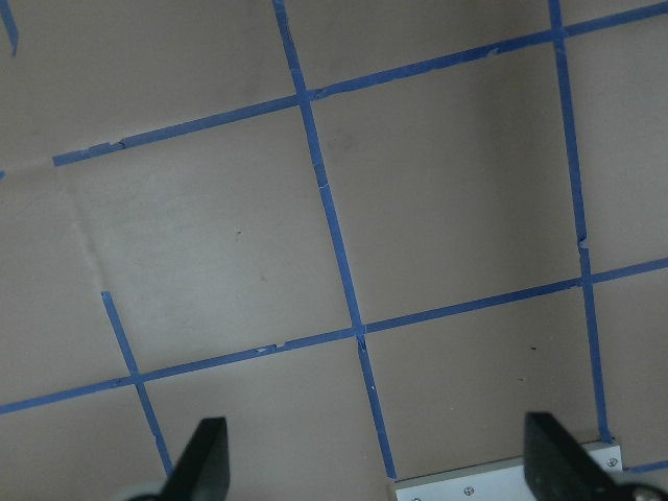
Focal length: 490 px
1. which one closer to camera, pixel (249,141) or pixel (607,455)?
Pixel (249,141)
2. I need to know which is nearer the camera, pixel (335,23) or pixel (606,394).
Pixel (335,23)
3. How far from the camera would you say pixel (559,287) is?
About 49.7 cm
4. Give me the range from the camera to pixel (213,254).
About 49.1 cm
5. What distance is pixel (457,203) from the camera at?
About 47.6 cm
